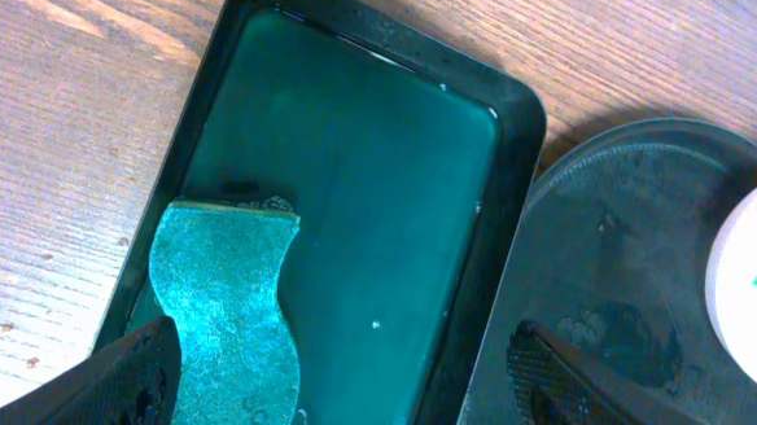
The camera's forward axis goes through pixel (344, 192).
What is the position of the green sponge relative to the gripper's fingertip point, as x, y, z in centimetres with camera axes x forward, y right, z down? [11.1, -6.1, -0.8]
